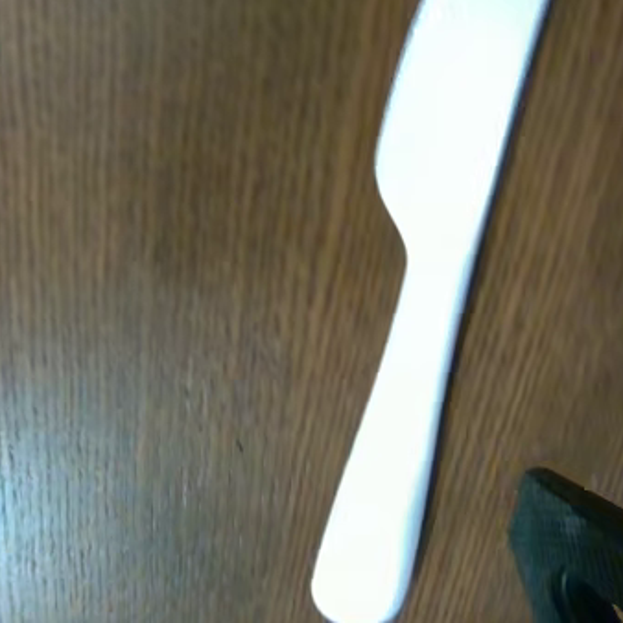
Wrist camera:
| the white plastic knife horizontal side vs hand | right |
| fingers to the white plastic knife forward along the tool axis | 4.6cm |
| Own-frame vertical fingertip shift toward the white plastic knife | up |
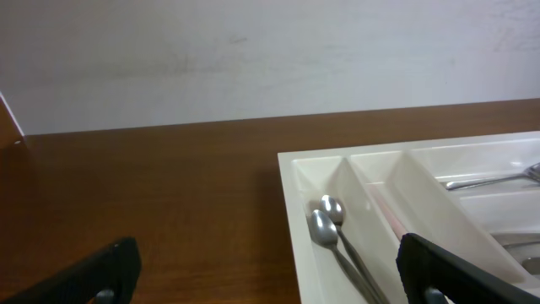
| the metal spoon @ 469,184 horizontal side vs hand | right |
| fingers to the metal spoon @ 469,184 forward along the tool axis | 24.9cm |
